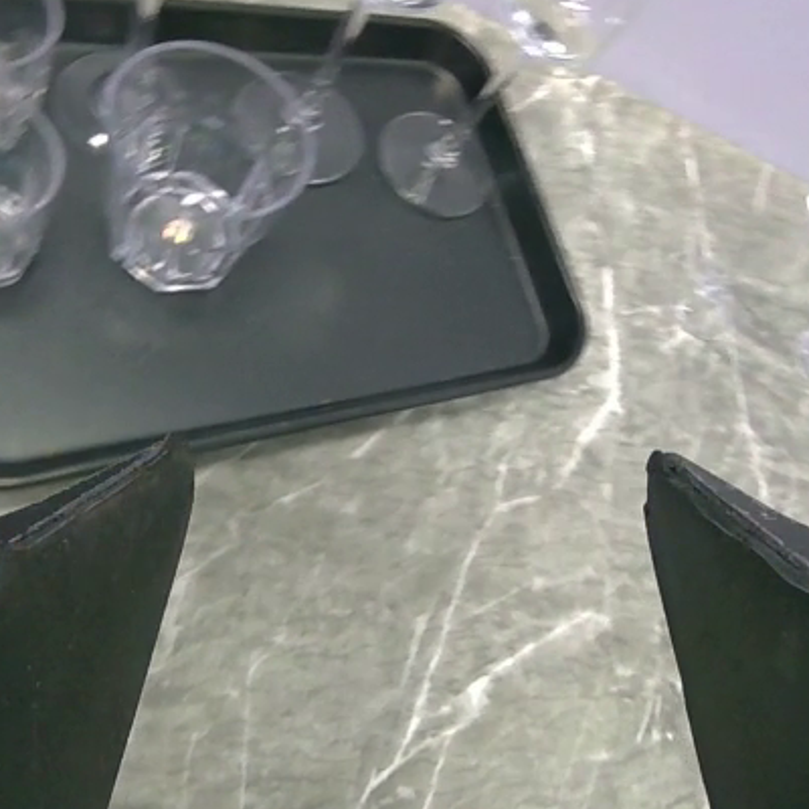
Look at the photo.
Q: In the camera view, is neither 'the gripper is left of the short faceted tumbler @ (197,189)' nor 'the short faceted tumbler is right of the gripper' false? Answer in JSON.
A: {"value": "no"}
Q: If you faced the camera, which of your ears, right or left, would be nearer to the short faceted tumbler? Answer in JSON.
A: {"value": "right"}
